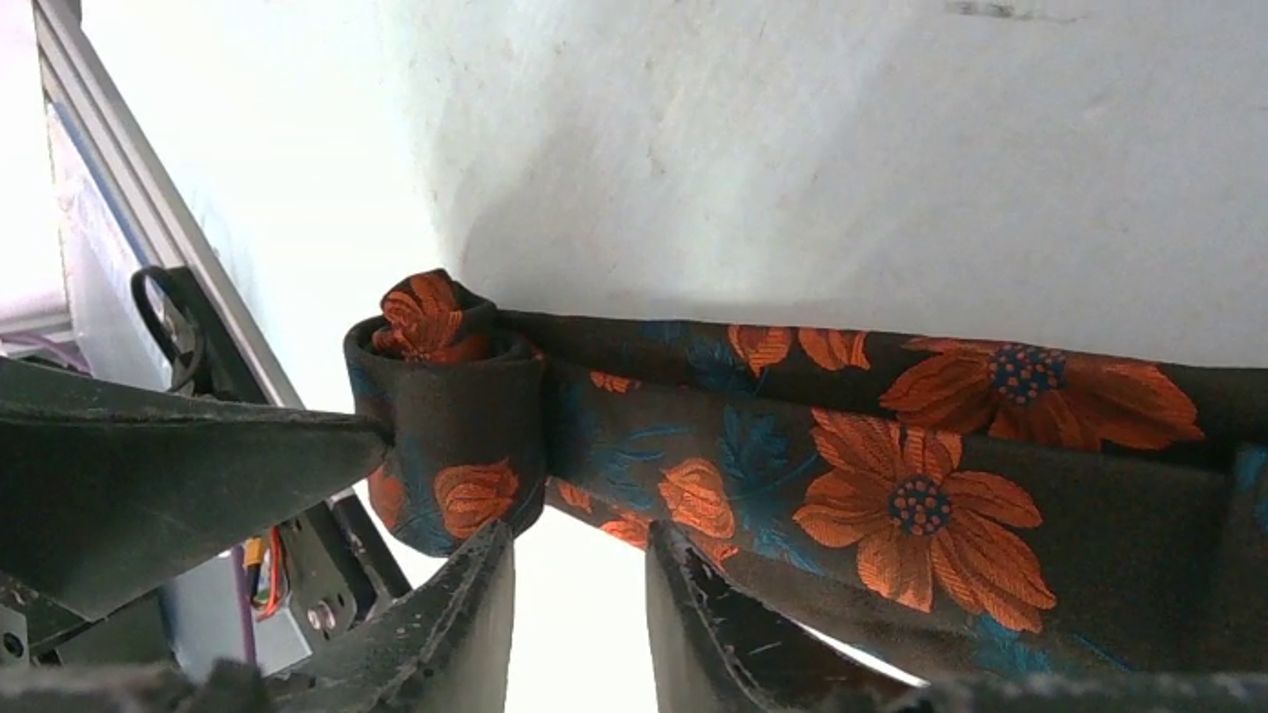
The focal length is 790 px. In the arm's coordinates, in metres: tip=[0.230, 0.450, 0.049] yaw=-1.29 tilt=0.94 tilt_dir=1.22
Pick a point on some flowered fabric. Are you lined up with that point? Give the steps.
Flowered fabric: pixel (1010, 509)
Spot straight below the gripper: (670, 491)
Gap right in the picture ≈ 0.066 m
Gap up in the picture ≈ 0.020 m (measured parallel to the ground, though from here the point appears below the landing spot)
Picture right, in the arm's axes = (cos(yaw), sin(yaw)) = (cos(-1.29), sin(-1.29)) = (0.277, -0.961)
Picture up, in the arm's axes = (-sin(yaw), cos(yaw)) = (0.961, 0.277)
Move = gap right * picture right + gap up * picture up = 0.066 * (0.277, -0.961) + 0.020 * (0.961, 0.277) = (0.038, -0.058) m
Target = tip + move = (0.230, 0.450) + (0.038, -0.058) = (0.268, 0.392) m
Distance to move = sqrt(0.038^2 + (-0.058)^2) = 0.069 m
Lined up (within 0.02 m)? 0.069 >= 0.02, so no
